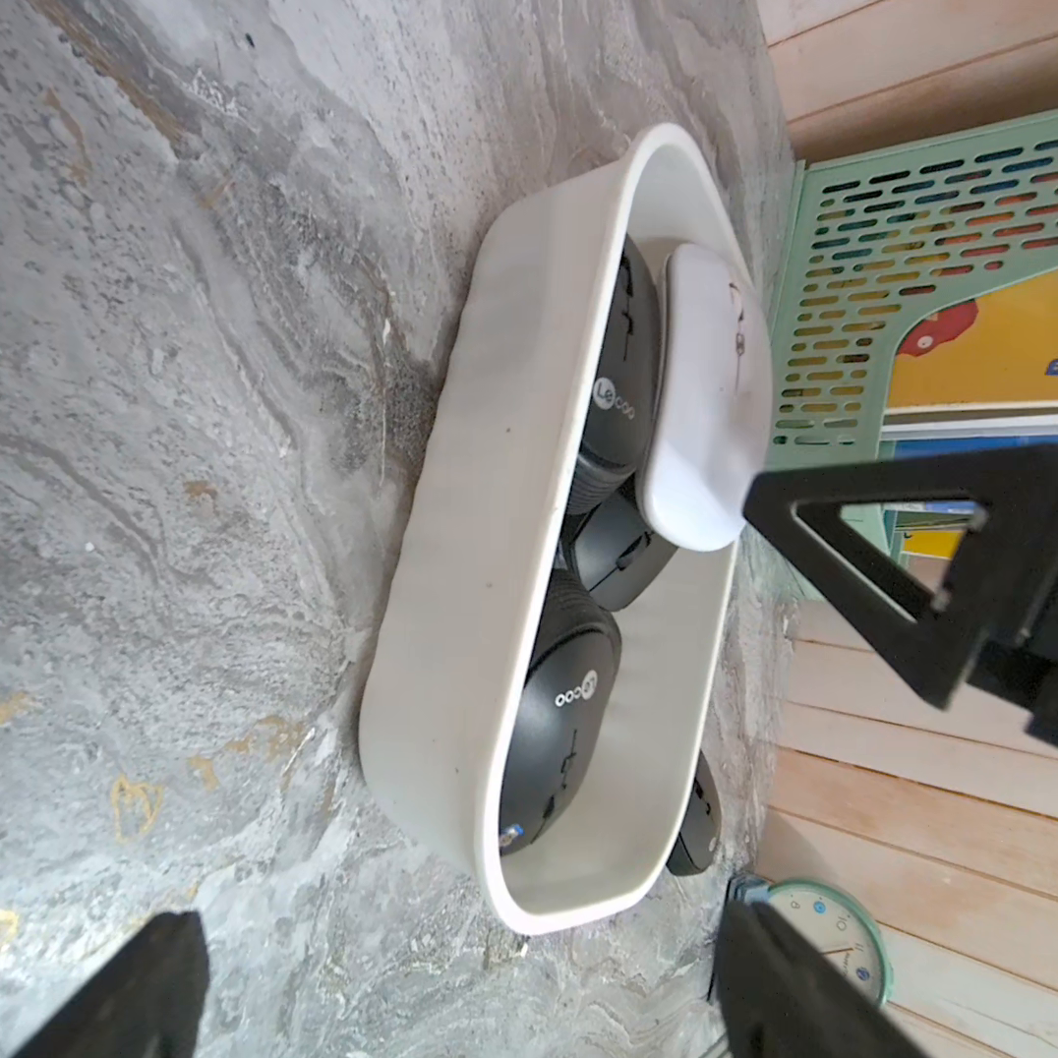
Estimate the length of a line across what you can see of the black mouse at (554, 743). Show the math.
Actual size ≈ 8.5 cm
Edge pixels: (532, 842), (588, 595)
Size in pixels = √((588 − 532)² + (842 − 595)²) = 253 px
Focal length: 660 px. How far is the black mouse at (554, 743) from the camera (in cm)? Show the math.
Distance = focal length × actual size / size in pixels = 660 × 8.5 / 253 = 22.2 cm
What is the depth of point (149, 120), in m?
0.149
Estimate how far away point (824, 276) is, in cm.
49.7
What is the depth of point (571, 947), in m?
0.359
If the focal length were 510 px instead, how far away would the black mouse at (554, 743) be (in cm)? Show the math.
Distance = focal length × actual size / size in pixels = 510 × 8.5 / 253 = 17.1 cm
